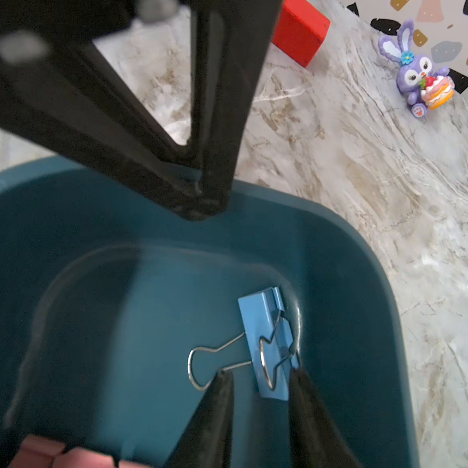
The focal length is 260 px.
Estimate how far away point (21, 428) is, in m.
0.10
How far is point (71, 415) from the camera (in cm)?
11.1
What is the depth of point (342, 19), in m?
0.30
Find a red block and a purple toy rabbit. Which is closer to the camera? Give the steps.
Red block: at (302, 26), depth ≈ 21.7 cm
Purple toy rabbit: at (417, 65), depth ≈ 28.2 cm
Depths: 21.7 < 28.2
Closer: red block
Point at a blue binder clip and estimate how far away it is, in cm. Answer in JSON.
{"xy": [268, 335], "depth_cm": 14.1}
